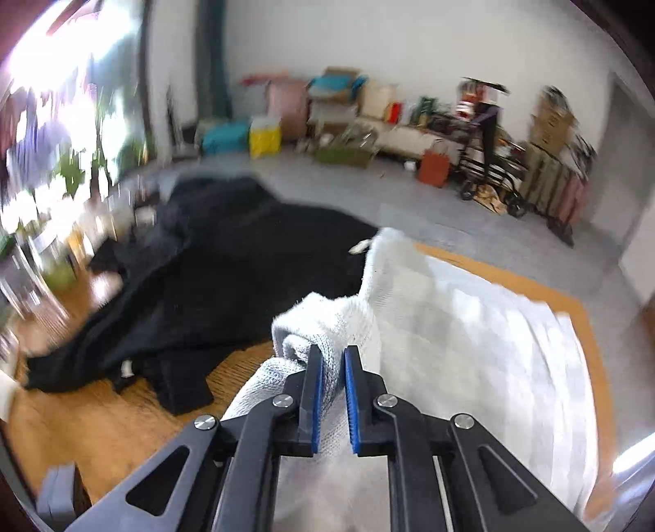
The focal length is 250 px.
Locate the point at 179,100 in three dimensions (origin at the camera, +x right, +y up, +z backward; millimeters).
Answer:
(-1631, 2002, -1788)

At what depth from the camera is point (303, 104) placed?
1.960 metres

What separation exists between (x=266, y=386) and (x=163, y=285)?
24.2cm

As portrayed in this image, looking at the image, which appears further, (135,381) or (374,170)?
(374,170)

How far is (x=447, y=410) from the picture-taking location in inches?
8.55

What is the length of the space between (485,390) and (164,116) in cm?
308.1

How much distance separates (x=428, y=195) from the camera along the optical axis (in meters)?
1.757

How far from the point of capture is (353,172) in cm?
188.3

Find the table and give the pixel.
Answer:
[102,418]

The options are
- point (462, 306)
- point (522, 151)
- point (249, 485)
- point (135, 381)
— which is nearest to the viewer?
point (249, 485)

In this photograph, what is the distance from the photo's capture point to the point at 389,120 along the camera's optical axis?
189.6 cm

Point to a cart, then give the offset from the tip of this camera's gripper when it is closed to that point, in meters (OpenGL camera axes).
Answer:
(487,164), offset (1.319, 1.038, -1.478)

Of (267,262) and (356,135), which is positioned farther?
(356,135)

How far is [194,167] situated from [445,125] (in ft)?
7.648

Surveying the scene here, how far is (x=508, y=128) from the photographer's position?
170.4cm

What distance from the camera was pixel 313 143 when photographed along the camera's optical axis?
2.043 meters

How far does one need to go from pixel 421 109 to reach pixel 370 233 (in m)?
2.219

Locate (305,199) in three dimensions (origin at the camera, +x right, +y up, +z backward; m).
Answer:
(-0.151, 0.525, -1.489)

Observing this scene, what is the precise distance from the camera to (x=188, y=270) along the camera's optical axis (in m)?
0.285
